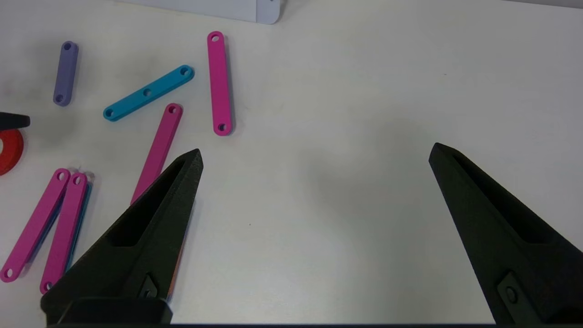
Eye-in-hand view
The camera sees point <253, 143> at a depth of 327 mm.
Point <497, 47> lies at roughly 321 mm from the camera.
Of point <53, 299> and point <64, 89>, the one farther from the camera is point <64, 89>.
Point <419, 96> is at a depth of 319 mm.
